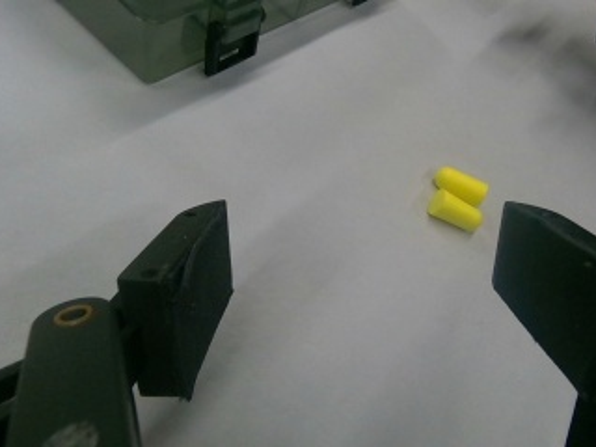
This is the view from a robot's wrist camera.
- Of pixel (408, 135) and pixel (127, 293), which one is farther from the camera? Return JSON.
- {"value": "pixel (408, 135)"}
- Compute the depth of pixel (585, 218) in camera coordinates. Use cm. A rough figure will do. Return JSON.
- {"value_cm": 22}
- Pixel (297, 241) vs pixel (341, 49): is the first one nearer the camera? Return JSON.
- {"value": true}
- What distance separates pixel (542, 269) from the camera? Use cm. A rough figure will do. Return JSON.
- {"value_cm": 8}
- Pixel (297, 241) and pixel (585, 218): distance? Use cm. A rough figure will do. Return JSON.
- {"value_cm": 18}
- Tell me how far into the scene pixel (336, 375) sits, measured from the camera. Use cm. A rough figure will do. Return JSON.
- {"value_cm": 14}
